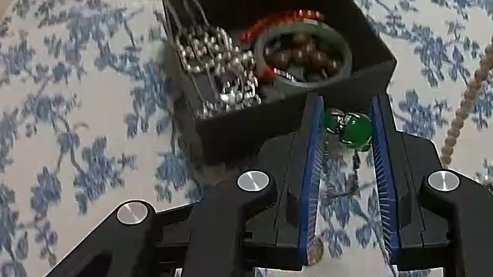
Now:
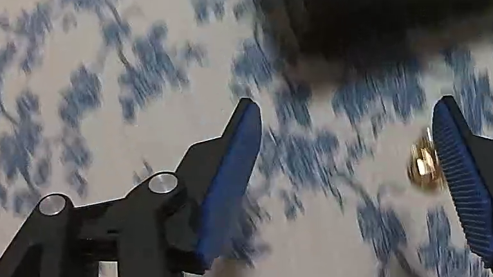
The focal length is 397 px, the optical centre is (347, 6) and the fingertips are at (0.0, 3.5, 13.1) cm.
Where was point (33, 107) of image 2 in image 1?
[10, 198]
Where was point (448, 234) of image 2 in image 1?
out of view
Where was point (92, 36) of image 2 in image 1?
[50, 144]
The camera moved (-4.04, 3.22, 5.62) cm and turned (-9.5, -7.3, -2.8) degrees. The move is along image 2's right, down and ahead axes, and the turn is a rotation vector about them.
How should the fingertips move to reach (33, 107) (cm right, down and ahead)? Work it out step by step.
In image 1: (10, 198)
Lens distortion: too large to triangulate
Estimated depth ≈ 15.2 cm
Right of the camera ≈ -16.2 cm
Down from the camera ≈ 5.2 cm
From the fingertips = (right, down, depth) - fingertips = (-16.2, 5.2, 15.2) - (0.0, 3.5, 13.1) = (-16.2, 1.7, 2.1) cm
Between the fingers? no
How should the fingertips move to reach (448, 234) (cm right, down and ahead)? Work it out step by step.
In image 1: out of view, so can't triangulate
Estimated depth ≈ 14.4 cm
Right of the camera ≈ 4.3 cm
Down from the camera ≈ 9.7 cm
From the fingertips = (right, down, depth) - fingertips = (4.3, 9.7, 14.4) - (0.0, 3.5, 13.1) = (4.3, 6.2, 1.3) cm
Between the fingers? no
